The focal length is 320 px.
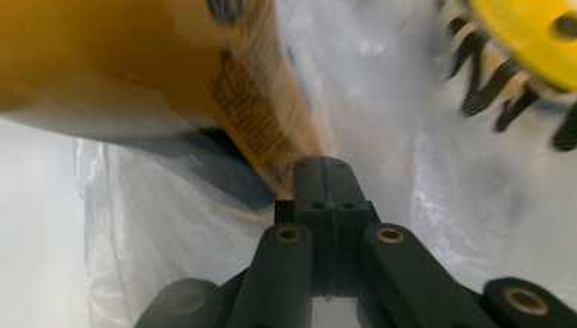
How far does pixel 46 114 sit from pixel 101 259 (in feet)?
0.464

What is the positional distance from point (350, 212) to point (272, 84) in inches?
1.42

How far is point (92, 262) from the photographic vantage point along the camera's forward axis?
0.532ft

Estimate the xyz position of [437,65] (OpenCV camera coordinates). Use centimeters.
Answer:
(6.6, -4.4, 14.2)

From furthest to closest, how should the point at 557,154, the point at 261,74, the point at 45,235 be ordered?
the point at 45,235
the point at 557,154
the point at 261,74

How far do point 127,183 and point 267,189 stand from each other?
115mm

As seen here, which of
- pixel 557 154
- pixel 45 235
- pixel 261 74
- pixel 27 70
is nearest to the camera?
pixel 27 70

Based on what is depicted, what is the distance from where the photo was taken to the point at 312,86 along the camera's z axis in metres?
0.159

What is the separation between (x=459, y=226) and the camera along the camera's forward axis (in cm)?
12.8

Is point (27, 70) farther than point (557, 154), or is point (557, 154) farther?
point (557, 154)

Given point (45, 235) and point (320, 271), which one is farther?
point (45, 235)

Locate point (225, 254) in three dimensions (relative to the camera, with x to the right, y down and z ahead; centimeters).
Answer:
(-2.8, 4.0, 14.0)

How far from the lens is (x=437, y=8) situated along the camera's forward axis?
0.152 meters

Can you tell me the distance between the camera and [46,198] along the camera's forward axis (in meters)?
0.182

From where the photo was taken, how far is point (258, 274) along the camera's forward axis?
2.38 inches

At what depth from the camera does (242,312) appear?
51mm

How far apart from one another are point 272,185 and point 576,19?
140mm

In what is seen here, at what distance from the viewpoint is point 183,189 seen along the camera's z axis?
0.528 ft

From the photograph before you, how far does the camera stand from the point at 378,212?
0.137m

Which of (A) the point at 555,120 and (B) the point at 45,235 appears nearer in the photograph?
(A) the point at 555,120

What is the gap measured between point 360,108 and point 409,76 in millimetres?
26

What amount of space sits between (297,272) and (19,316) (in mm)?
181

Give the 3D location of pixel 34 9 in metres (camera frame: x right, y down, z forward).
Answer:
(-0.027, -0.016, 0.034)
